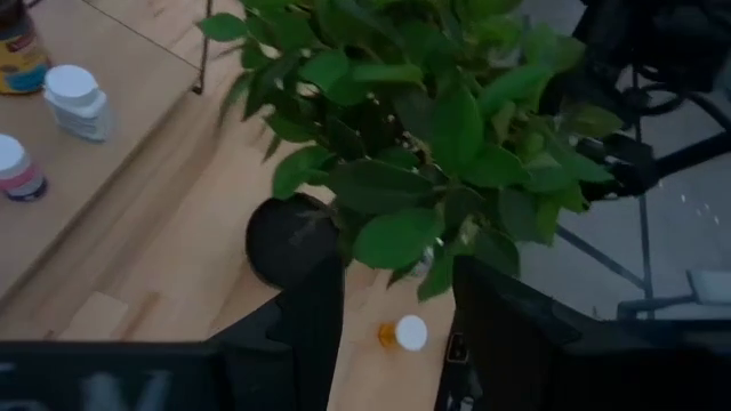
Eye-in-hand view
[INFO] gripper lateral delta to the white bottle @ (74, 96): left by 0.303m
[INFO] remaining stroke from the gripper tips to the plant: 0.098m
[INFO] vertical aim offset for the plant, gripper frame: up by 0.048m
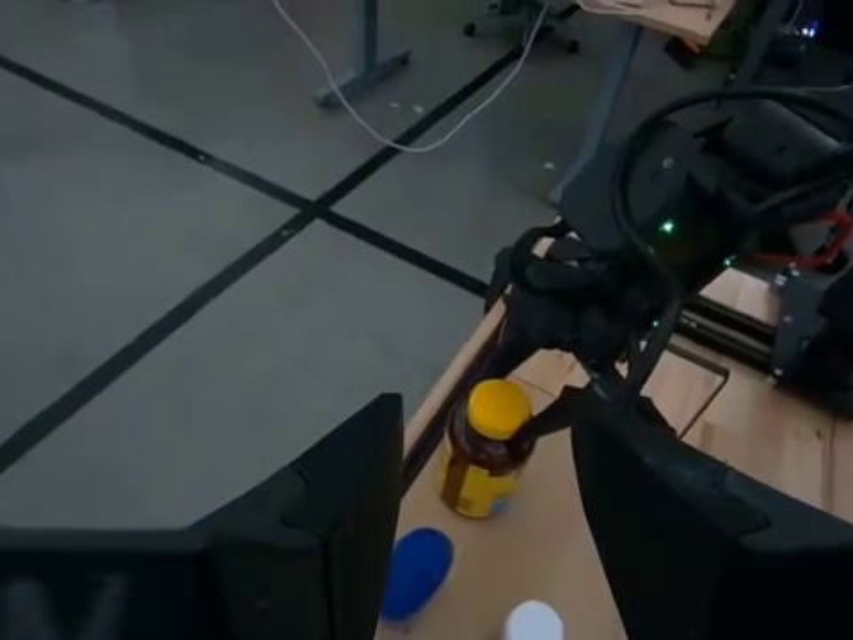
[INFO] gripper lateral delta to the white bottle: right by 0.053m
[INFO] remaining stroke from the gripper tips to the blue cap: 0.225m
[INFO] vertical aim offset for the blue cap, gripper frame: down by 0.228m
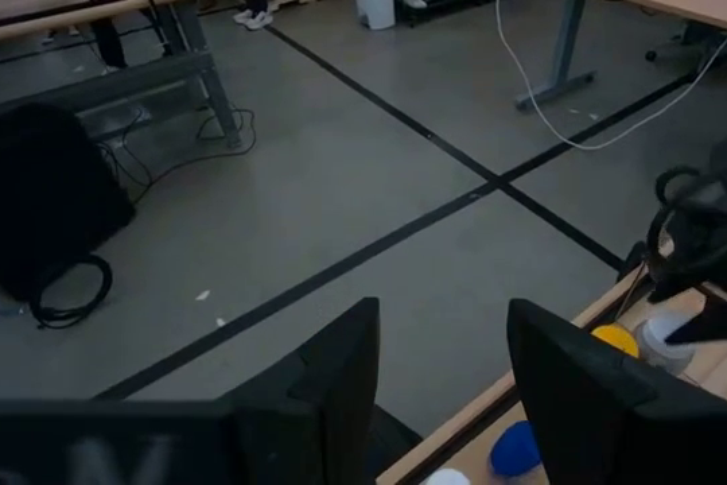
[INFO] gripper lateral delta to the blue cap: right by 0.085m
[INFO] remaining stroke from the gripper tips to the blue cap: 0.218m
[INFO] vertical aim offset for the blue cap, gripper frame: down by 0.269m
